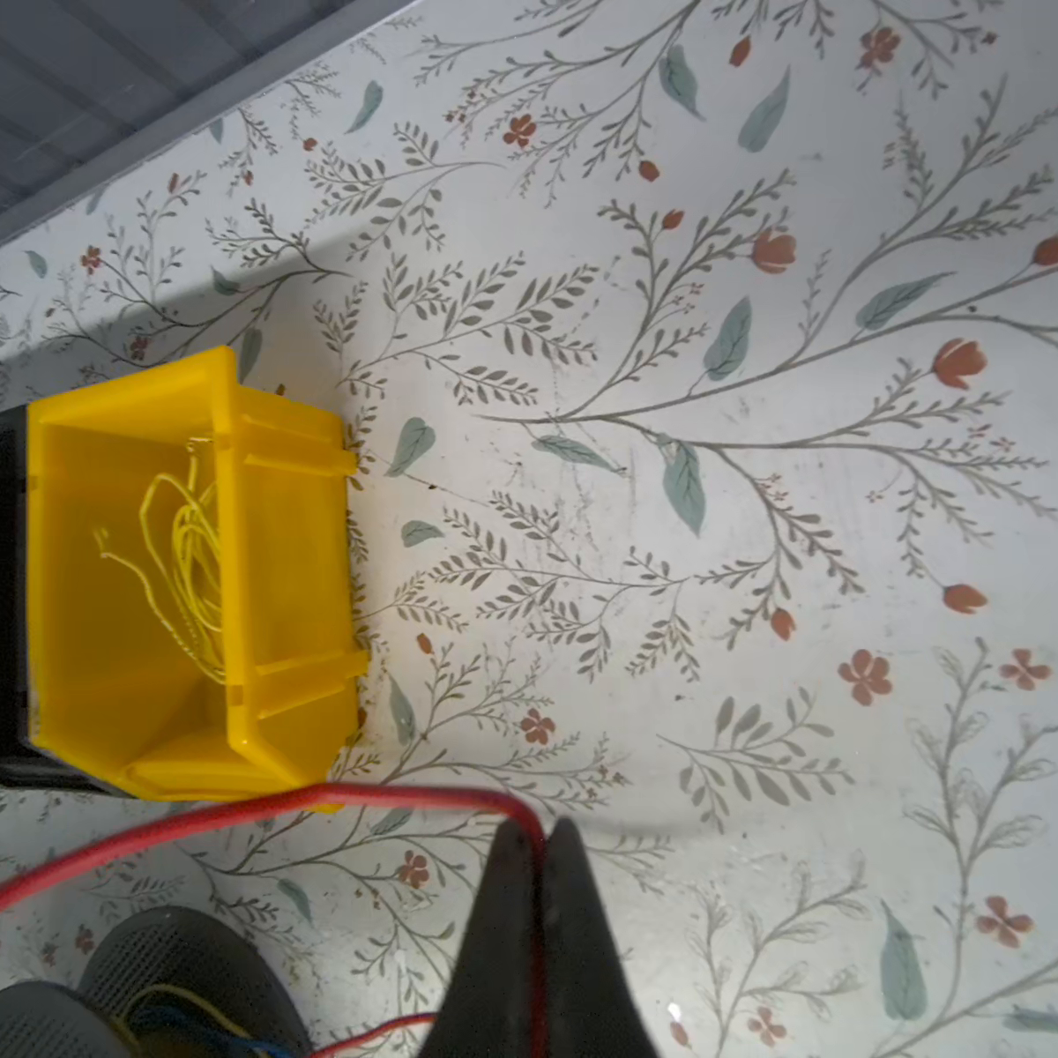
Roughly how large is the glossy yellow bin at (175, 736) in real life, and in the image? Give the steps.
Actual size: about 18.7 cm
Edge pixels: (194, 357), (198, 799)
Size in the image = sqrt((198 - 194)^2 + (799 - 357)^2) = 442 px
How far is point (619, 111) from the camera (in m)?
0.25
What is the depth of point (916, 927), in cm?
19.9
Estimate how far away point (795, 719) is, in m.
0.22
